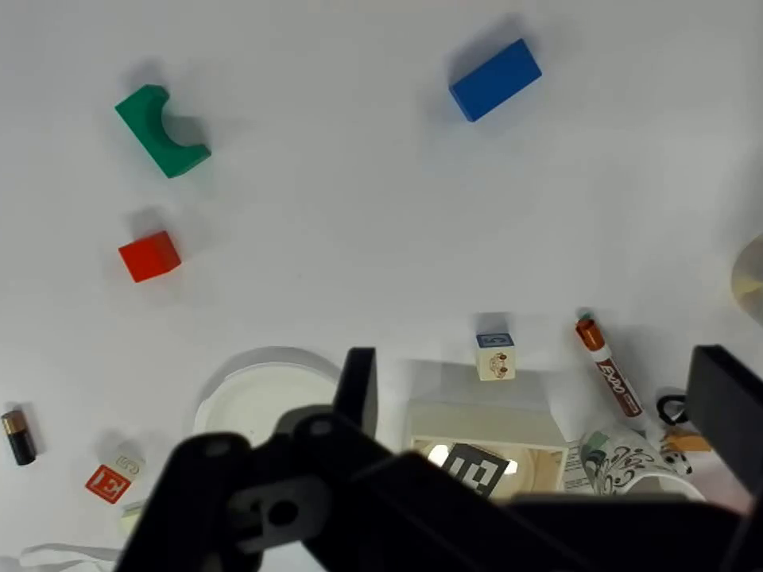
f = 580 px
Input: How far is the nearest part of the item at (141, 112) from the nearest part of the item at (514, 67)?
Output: 0.19 m
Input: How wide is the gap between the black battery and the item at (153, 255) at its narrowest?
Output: 0.18 m
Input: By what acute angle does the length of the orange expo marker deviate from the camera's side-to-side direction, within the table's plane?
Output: 58 deg
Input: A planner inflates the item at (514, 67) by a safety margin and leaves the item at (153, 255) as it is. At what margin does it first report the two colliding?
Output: 0.25 m
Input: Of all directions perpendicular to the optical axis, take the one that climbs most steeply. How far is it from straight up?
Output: 74 deg
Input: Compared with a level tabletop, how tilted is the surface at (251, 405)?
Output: 6 deg
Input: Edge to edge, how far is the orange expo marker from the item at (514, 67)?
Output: 0.19 m
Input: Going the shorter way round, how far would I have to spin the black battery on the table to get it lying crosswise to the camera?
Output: 78 deg
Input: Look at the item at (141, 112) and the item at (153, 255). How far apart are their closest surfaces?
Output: 0.05 m
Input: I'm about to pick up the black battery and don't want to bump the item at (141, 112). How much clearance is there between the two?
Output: 0.26 m
